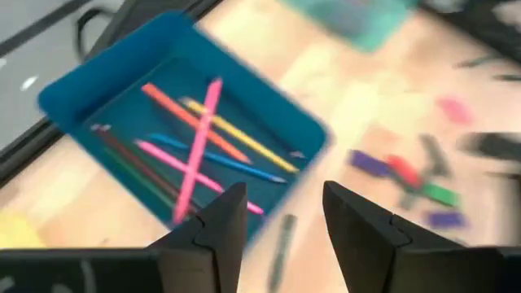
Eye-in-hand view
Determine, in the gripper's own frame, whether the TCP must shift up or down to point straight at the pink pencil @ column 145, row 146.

Down

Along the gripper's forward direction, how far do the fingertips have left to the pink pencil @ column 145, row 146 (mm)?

199 mm

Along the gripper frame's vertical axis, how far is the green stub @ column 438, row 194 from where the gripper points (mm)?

Down: 122 mm

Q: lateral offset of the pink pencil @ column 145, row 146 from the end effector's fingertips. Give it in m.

Left: 0.151 m

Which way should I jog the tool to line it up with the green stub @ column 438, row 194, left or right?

Right

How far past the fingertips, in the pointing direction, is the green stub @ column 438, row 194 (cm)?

21.5 cm

